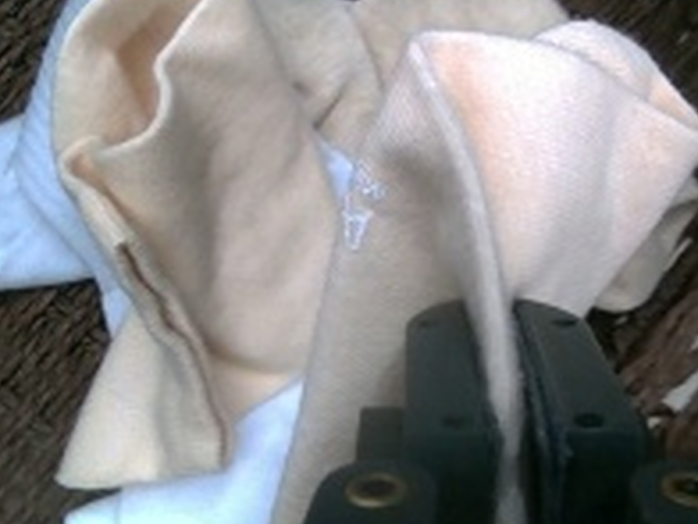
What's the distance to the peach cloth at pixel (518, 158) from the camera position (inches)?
4.4 inches
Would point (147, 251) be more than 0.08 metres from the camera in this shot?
yep
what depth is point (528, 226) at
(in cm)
11.1 centimetres
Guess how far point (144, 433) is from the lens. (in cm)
19.0 centimetres
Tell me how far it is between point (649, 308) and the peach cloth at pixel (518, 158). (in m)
0.151 metres
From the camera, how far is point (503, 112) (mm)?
109 millimetres
